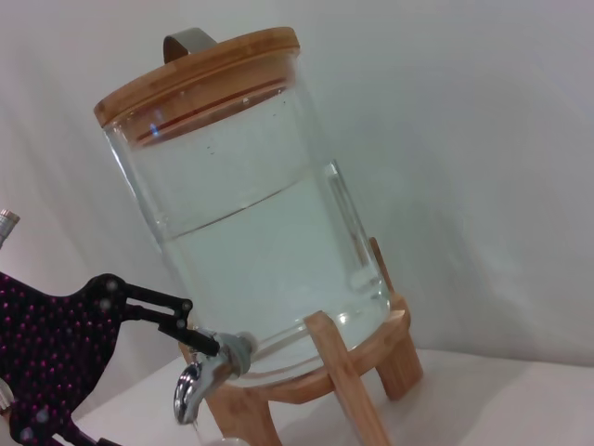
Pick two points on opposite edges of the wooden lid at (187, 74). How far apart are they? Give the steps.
Physical span ~ 14.6 cm
Endpoints: (95, 109), (294, 34)
Span in pixels = sqrt((294 - 95)**2 + (109 - 34)**2) = 213 px
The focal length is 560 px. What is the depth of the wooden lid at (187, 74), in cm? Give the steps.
Depth = focal length * physical span / span in pixels = 560 * 14.6 / 213 = 38.4 cm
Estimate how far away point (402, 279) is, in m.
0.60
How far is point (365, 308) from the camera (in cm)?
41.1
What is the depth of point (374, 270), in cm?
43.1
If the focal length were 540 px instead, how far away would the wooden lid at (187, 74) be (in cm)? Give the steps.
Depth = focal length * physical span / span in pixels = 540 * 14.6 / 213 = 37.0 cm
